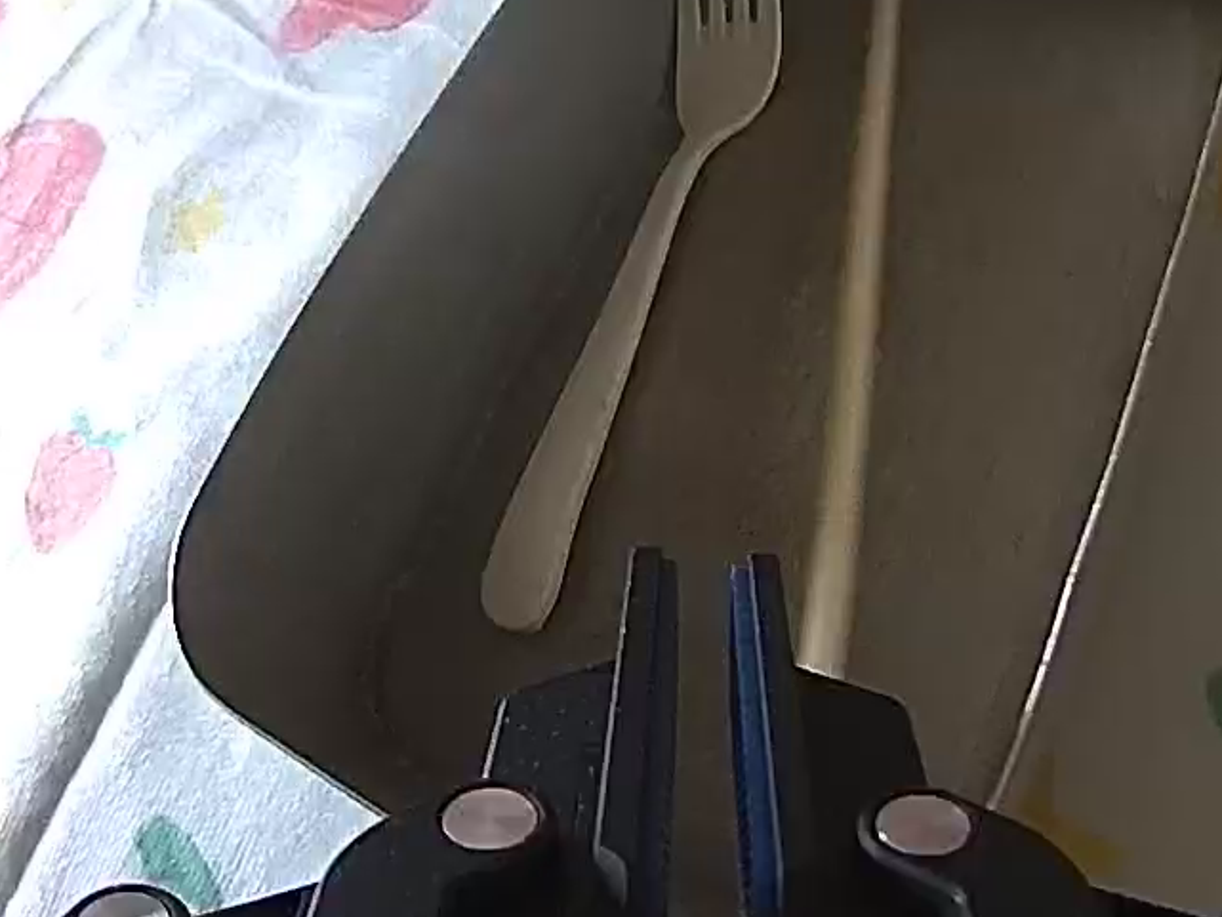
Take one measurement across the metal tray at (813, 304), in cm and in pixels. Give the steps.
Real span: about 12.8 cm
Edges: (444, 89), (1108, 476)
Span in pixels = sqrt((1108 - 444)^2 + (476 - 89)^2) = 769 px
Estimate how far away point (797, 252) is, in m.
0.220
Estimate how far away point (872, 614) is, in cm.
18.1
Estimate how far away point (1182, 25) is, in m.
0.221
